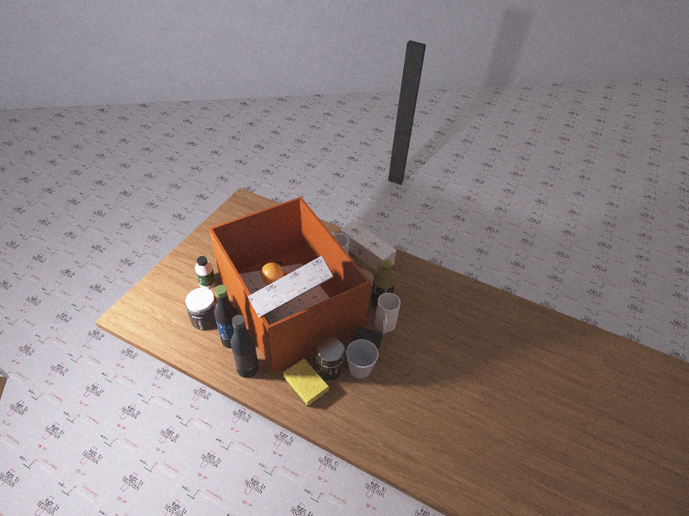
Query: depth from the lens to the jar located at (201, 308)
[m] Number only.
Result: 1.35
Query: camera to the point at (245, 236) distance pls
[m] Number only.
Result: 1.49
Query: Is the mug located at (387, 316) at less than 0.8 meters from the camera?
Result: no
